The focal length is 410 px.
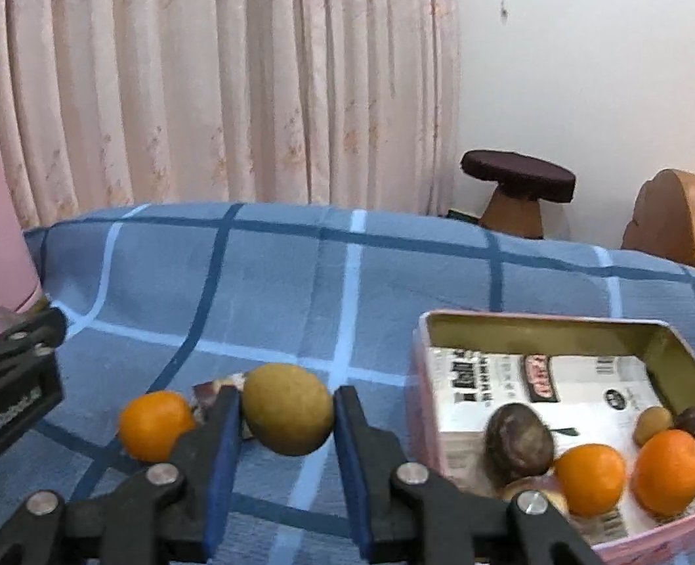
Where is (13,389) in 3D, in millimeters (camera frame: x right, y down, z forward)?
(-93, 30, 81)

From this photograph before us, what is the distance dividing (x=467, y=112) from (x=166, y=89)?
1927mm

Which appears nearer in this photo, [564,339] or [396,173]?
[564,339]

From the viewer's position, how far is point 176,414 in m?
0.172

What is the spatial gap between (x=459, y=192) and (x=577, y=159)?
2.708ft

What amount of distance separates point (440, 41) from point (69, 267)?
88.26 inches

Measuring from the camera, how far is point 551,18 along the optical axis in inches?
68.35

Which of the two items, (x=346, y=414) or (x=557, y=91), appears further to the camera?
(x=557, y=91)

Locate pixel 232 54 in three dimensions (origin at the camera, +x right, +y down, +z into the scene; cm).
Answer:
(-32.3, -70.1, 105.3)

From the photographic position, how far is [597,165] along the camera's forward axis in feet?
6.525

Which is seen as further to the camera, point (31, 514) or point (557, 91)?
point (557, 91)

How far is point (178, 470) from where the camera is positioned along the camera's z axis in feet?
0.233

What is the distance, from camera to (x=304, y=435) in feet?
0.342

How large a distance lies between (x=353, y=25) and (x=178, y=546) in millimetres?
1732

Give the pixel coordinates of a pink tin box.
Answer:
(690, 517)

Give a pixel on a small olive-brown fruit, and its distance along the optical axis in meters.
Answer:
(286, 408), 0.104 meters

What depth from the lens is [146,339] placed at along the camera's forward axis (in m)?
0.262

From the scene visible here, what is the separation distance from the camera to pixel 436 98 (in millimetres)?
2058

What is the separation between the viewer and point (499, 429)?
0.173m
